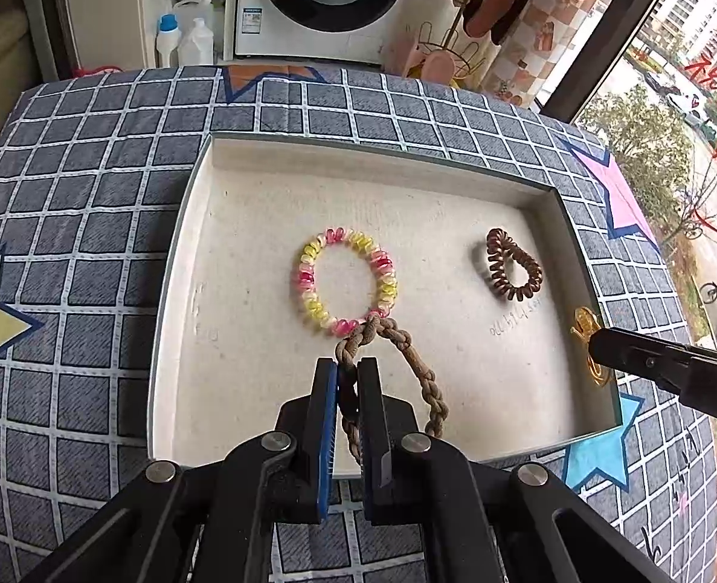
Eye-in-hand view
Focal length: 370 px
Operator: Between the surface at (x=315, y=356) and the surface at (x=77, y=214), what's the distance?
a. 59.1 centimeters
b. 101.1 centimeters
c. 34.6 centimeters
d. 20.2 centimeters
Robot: d
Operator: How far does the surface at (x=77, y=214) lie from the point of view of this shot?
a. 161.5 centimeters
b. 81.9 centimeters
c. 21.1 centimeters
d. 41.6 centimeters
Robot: c
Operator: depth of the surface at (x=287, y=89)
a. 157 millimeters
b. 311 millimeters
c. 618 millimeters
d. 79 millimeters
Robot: b
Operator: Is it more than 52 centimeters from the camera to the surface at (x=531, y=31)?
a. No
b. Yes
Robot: b
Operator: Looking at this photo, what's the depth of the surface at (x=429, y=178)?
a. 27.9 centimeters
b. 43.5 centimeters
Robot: a
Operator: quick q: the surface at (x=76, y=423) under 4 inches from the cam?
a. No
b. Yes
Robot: a
